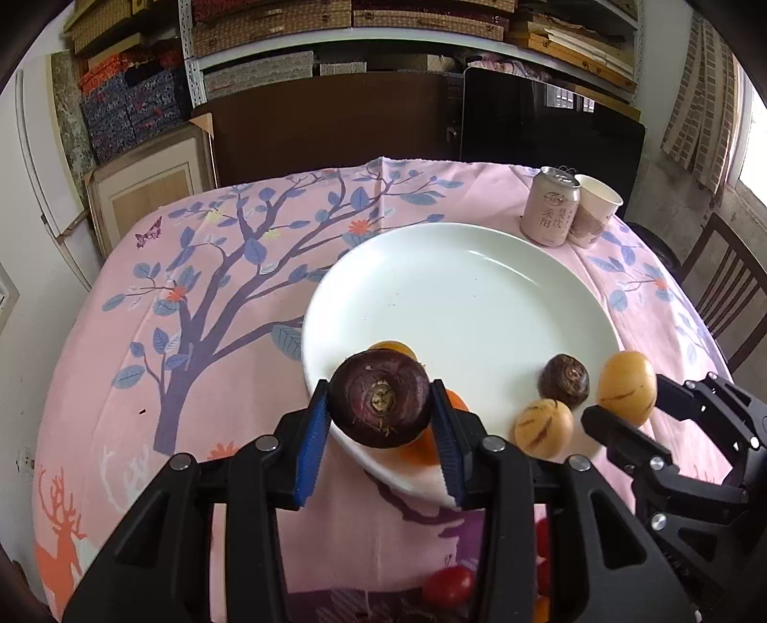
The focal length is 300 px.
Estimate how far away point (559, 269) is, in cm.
25.1
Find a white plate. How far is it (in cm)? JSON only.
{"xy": [483, 308], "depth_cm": 25.4}
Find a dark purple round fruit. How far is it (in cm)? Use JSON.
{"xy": [379, 390], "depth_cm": 10.9}
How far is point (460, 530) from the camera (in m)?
0.143
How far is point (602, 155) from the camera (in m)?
0.849
